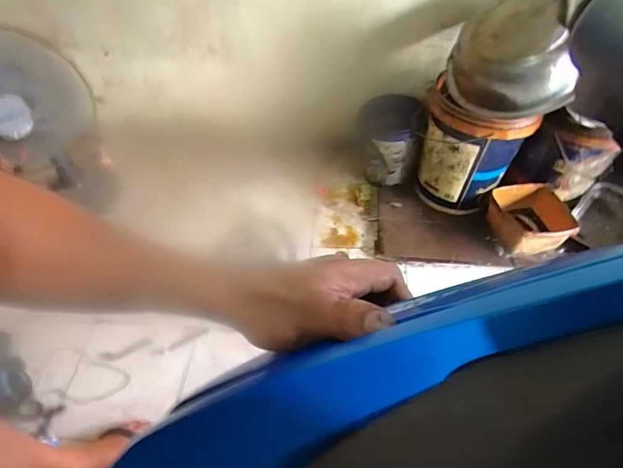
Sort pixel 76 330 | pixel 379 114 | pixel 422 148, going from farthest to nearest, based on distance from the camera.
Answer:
pixel 379 114 > pixel 422 148 > pixel 76 330

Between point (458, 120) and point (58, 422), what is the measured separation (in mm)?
1291

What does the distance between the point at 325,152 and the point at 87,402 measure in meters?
1.257

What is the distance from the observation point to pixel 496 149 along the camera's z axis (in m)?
1.145

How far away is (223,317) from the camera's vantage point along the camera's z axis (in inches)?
10.19

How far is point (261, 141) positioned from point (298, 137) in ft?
0.580

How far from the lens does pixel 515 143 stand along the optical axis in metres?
1.140

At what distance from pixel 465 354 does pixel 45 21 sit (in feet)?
5.315

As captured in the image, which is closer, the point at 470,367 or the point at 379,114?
the point at 470,367

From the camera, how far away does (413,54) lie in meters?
1.358

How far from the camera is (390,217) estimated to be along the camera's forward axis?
138.5 centimetres

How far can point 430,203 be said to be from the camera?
134.8cm

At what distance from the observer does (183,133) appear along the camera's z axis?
174.9cm

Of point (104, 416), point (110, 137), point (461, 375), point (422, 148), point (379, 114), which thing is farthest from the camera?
point (110, 137)

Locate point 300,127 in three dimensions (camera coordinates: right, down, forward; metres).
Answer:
(-0.049, -0.484, 1.778)

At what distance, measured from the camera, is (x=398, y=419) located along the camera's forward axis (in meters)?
0.170

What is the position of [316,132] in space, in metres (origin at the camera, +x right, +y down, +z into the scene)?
(0.024, -0.461, 1.777)

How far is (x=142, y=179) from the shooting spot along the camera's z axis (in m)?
1.919

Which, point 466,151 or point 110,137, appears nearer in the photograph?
point 466,151

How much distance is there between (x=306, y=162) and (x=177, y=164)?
63.0 cm

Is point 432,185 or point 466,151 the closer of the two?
point 466,151

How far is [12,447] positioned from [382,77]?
1.496 m

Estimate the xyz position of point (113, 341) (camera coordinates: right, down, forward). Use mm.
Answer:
(-544, 295, 1073)
